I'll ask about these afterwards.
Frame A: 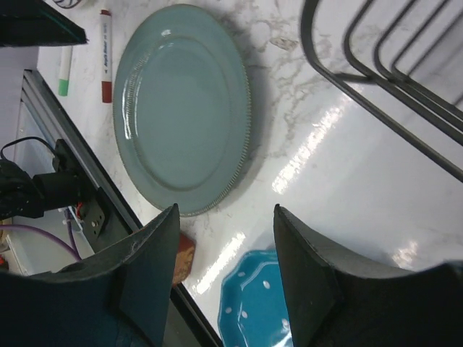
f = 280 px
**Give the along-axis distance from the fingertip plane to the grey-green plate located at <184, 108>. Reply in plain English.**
The approach depth from the fingertips to the grey-green plate located at <184, 108> is about 18.2 centimeters.

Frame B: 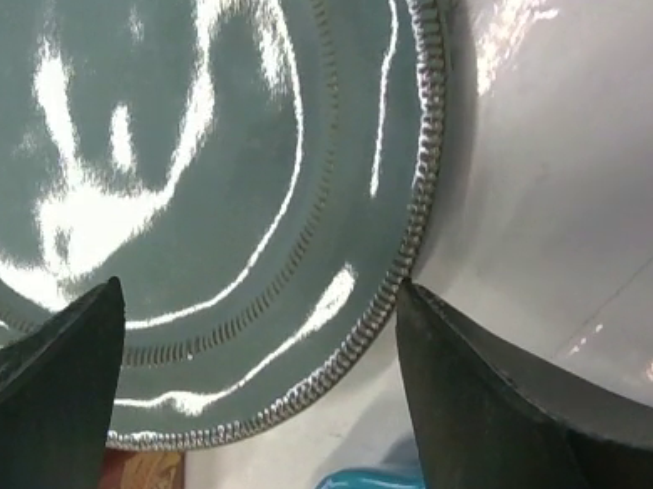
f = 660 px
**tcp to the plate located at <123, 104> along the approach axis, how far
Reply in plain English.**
The approach-axis offset between the TCP and the plate located at <123, 104> is 7.7 centimeters.

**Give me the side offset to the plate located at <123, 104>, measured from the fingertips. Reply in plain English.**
The lateral move that lines the hand up with the plate located at <123, 104> is 4.3 centimeters to the left.

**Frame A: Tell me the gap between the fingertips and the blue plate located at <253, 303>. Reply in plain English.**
Distance from the fingertips to the blue plate located at <253, 303>: 17.5 centimeters.

